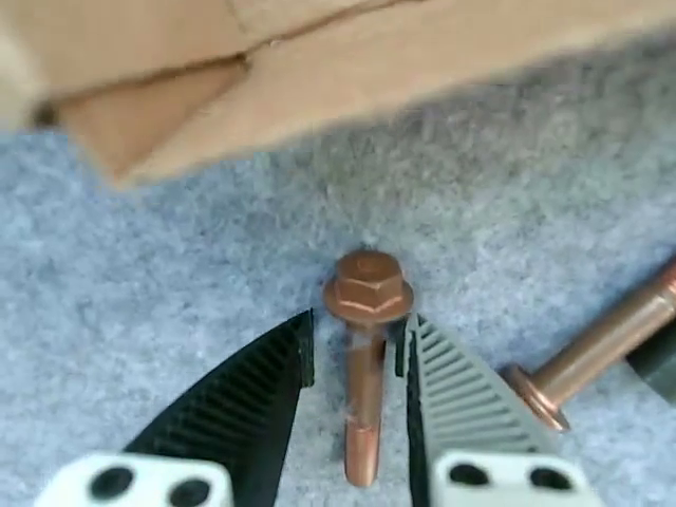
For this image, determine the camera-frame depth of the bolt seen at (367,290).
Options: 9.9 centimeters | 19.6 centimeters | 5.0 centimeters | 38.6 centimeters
9.9 centimeters
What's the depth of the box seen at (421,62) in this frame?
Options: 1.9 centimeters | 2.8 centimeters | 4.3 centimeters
4.3 centimeters
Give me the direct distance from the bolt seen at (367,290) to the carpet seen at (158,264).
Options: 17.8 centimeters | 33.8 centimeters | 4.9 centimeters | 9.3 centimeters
4.9 centimeters
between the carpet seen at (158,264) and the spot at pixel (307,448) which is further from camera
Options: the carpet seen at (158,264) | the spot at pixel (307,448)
the spot at pixel (307,448)
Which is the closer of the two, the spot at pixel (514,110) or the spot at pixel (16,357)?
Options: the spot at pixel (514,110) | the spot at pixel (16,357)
the spot at pixel (514,110)
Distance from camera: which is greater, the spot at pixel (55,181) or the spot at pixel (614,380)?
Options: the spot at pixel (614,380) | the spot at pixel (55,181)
the spot at pixel (614,380)
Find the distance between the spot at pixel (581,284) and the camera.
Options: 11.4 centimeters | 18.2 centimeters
11.4 centimeters
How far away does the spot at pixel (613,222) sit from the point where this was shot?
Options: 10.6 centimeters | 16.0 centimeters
10.6 centimeters
